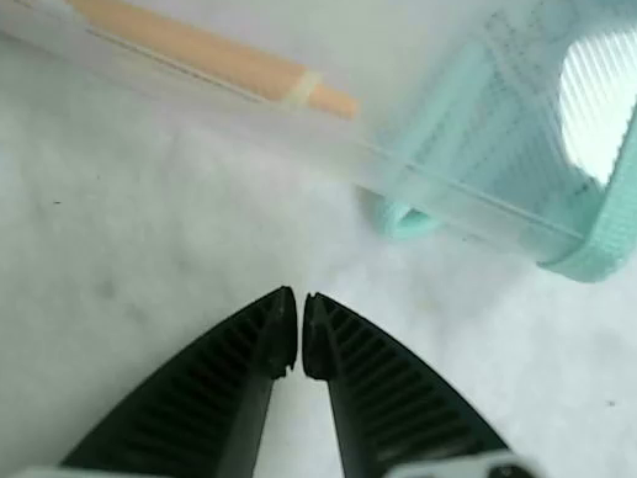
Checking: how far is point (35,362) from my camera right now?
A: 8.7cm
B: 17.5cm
B
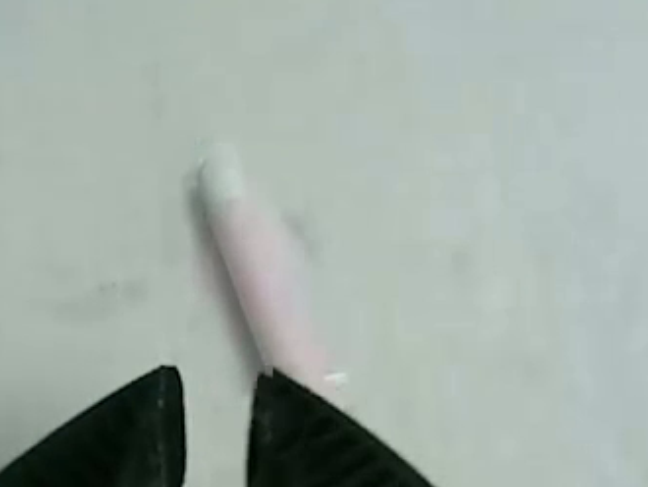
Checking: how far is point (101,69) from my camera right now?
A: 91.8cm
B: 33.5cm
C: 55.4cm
B
